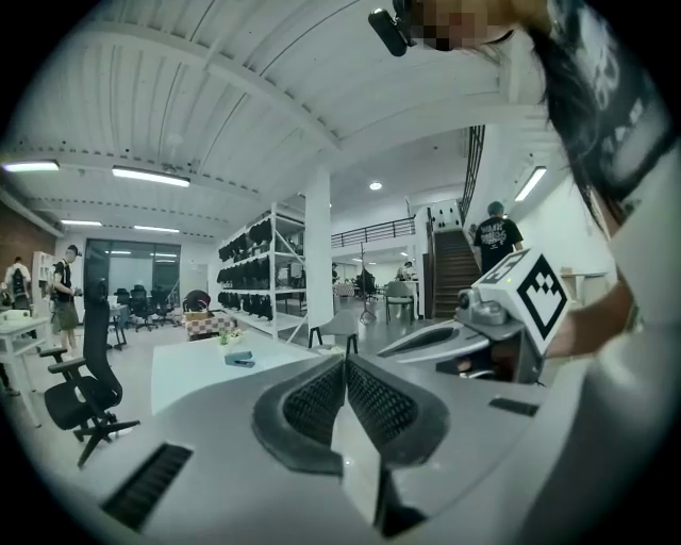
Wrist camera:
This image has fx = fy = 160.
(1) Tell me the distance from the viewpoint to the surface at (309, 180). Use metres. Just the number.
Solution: 2.00
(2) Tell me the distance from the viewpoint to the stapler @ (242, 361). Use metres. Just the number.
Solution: 0.55
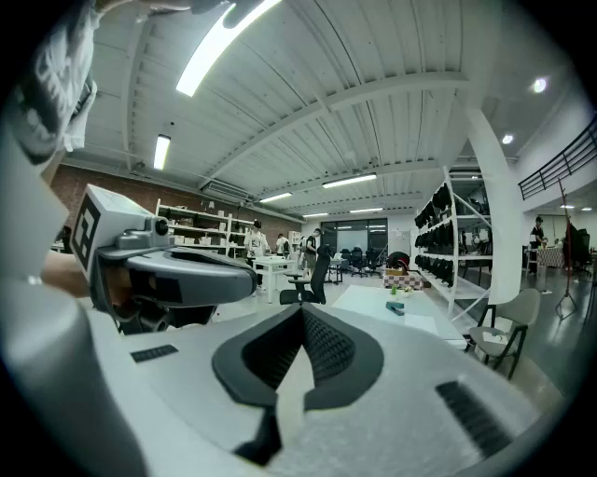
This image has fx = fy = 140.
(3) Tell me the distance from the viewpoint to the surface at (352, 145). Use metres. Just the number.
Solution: 2.24
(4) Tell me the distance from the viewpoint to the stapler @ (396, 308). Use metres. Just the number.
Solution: 0.62
